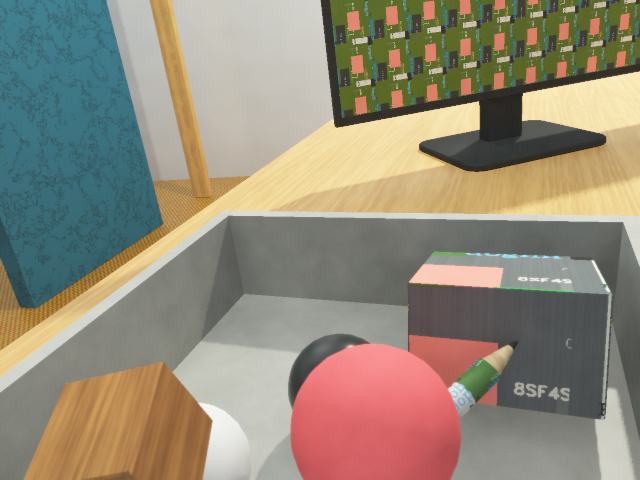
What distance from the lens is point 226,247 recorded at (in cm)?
42.9

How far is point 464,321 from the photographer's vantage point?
0.888 ft

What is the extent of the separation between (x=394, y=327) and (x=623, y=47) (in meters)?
0.650

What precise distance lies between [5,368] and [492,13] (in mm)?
677

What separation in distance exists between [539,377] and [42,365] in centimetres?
24.6

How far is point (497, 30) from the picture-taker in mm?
713

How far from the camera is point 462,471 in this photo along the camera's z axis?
262 millimetres

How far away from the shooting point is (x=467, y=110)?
104.9 cm

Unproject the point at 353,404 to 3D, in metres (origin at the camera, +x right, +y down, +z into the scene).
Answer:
(0.012, 0.057, 0.187)

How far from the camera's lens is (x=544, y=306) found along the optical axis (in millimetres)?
256

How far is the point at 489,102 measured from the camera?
75.8 cm

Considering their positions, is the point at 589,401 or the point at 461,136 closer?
the point at 589,401

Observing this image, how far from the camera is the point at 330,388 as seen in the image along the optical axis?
0.641 feet

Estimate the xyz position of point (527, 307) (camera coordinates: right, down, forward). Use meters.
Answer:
(0.100, 0.033, 0.259)

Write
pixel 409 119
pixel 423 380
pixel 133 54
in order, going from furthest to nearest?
pixel 133 54 → pixel 409 119 → pixel 423 380

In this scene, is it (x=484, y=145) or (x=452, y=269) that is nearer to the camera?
(x=452, y=269)

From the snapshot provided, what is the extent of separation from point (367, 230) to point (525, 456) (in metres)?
0.184
